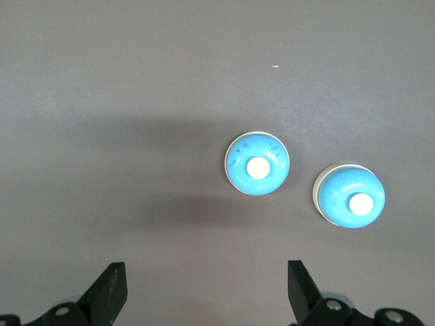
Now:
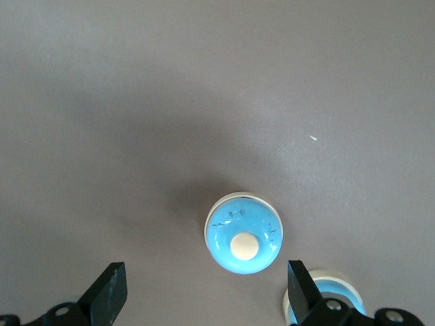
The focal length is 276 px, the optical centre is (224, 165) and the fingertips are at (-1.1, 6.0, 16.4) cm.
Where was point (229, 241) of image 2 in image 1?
[245, 170]
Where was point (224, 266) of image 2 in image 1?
[252, 193]
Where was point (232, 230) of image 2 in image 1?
[244, 161]
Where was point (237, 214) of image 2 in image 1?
[242, 148]
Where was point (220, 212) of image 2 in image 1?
[231, 154]
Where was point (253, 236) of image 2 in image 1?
[261, 157]
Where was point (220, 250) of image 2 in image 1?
[243, 180]
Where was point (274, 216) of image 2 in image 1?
[272, 137]
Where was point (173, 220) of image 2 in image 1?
[201, 181]
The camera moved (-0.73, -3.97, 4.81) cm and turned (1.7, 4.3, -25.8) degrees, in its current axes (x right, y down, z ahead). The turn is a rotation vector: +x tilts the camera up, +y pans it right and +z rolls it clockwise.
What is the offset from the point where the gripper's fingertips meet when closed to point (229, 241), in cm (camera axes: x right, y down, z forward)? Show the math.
In image 1: (245, 170)
Lens distortion: small
Corrected for the turn = (245, 170) rotated by (-1.7, -4.3, 25.8) degrees = (219, 182)
Shift in y = 182 - 241 = -59 px
Pixels from centre = 182 - 165 = 17 px
Depth = (focal length * move down - pixels from centre * move ahead) / shift = (276 * (-3.97) - 17 * 4.81) / (-59) = (-1095.72 - 81.77) / (-59) = -1177.49 / (-59) = 20.0 cm
Right of the camera = (x - centre x) * depth / focal length = (229 - 224) * 20.0 / 276 = 0.4 cm
Down from the camera = (y - centre y) * depth / focal length = (241 - 165) * 20.0 / 276 = 5.5 cm
Offset = (right, down, depth) - fingertips = (0.4, 5.5, 20.0) - (-1.1, 6.0, 16.4) = (1.5, -0.5, 3.6) cm
If I closed now, would that point be between the fingertips? no
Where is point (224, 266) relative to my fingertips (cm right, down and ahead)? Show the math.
In image 1: (252, 193)
Lens distortion: small
Corrected for the turn = (252, 193) rotated by (-1.7, -4.3, 25.8) degrees = (215, 206)
Shift in y = 206 - 266 = -60 px
Pixels from centre = 206 - 165 = 41 px
Depth = (focal length * move down - pixels from centre * move ahead) / shift = (276 * (-3.97) - 41 * 4.81) / (-60) = (-1095.72 - 197.21) / (-60) = -1292.93 / (-60) = 21.5 cm
Right of the camera = (x - centre x) * depth / focal length = (224 - 224) * 21.5 / 276 = 0.0 cm
Down from the camera = (y - centre y) * depth / focal length = (266 - 165) * 21.5 / 276 = 7.9 cm
Offset = (right, down, depth) - fingertips = (0.0, 7.9, 21.5) - (-1.1, 6.0, 16.4) = (1.1, 1.9, 5.1) cm
If I closed now, would that point be between the fingertips? no
